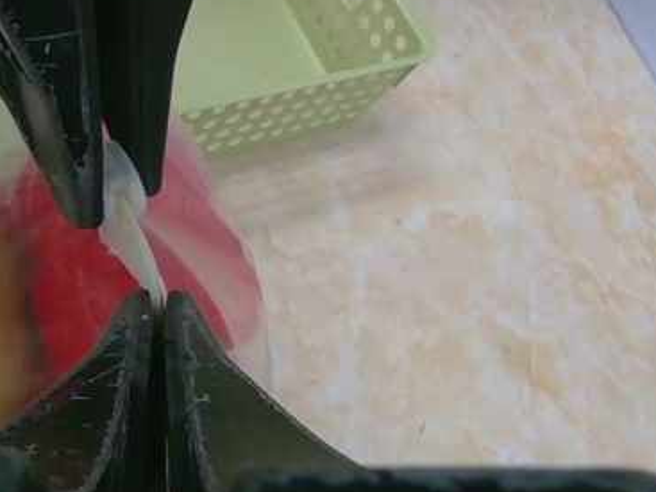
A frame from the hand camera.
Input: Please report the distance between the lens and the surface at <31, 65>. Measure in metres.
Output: Depth: 0.105 metres.
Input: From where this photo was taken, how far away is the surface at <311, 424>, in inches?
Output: Depth: 16.6 inches.
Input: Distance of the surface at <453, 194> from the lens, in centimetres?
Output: It's roughly 54.1 centimetres from the lens.
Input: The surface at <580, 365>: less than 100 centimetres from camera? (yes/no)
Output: yes
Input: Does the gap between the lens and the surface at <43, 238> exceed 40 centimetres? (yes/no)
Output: no
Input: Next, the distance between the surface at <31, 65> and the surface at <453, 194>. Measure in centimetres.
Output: About 45.3 centimetres, straight-line.
